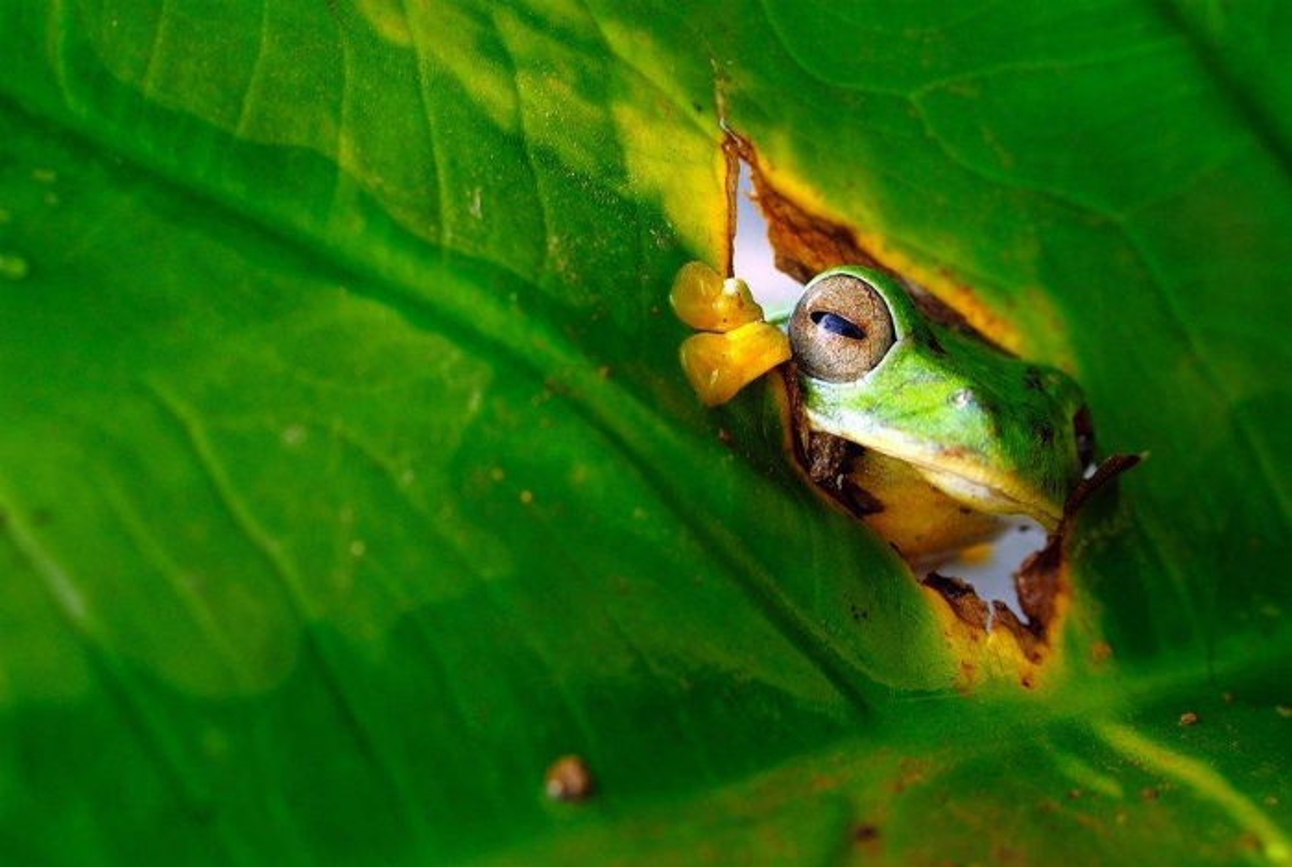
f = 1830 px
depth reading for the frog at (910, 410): 4.4 inches
